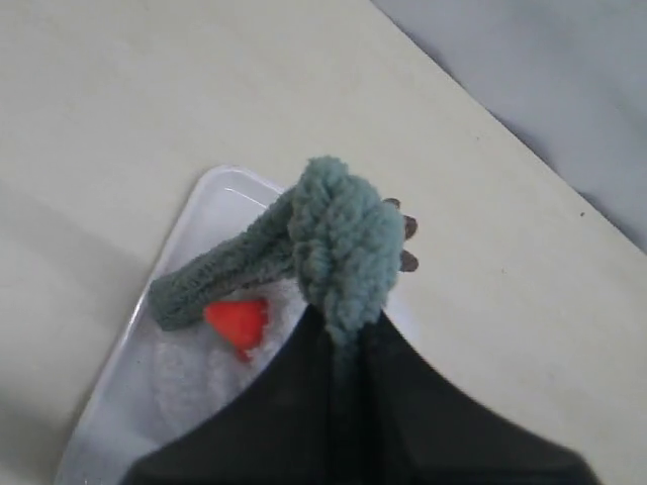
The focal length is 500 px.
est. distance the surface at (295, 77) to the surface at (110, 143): 0.181 meters
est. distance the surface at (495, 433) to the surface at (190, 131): 0.378 meters
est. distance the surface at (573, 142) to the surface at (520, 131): 0.060 meters
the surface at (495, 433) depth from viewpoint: 0.062 meters
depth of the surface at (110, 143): 0.370 meters
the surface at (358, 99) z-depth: 0.499 meters
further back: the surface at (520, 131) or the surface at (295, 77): the surface at (520, 131)
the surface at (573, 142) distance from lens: 0.583 meters
